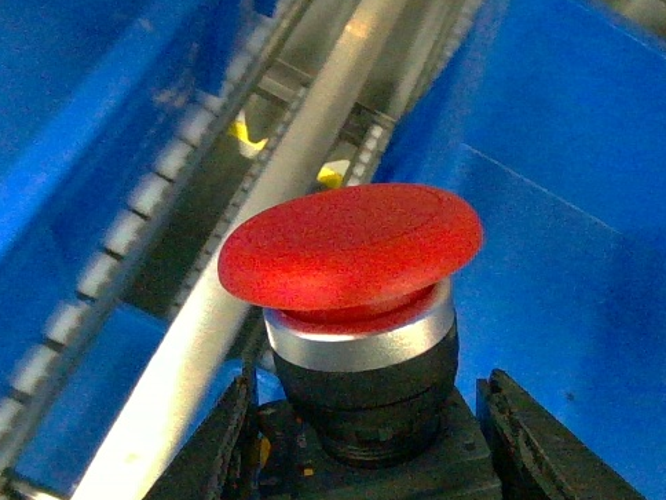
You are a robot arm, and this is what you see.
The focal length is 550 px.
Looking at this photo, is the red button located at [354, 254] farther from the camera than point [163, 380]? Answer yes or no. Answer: no
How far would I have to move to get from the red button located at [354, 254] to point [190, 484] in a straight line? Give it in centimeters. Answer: 3.7 cm
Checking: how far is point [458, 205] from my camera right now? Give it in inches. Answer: 3.2 in
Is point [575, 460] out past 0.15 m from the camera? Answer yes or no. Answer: no
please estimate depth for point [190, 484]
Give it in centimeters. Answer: 7.0 cm
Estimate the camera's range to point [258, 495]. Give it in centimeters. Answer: 8.2 cm
